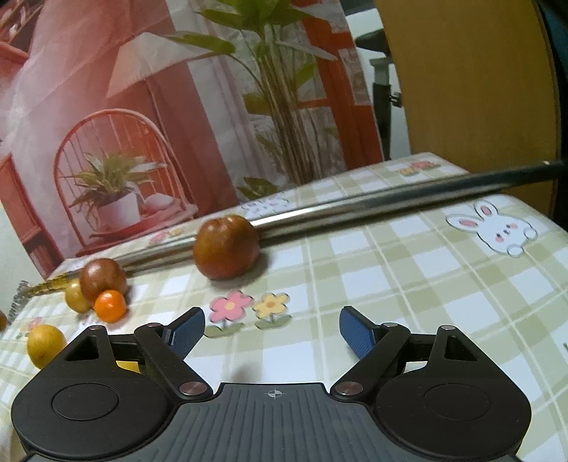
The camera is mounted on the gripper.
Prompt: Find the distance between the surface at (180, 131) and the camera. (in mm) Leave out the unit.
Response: 576

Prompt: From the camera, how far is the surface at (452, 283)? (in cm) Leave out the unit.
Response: 17.1

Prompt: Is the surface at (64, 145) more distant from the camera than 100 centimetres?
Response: No

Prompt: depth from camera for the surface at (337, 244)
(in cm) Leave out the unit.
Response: 26.3

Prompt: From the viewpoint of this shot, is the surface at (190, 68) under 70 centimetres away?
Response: Yes

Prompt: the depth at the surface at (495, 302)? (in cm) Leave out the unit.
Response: 13.9

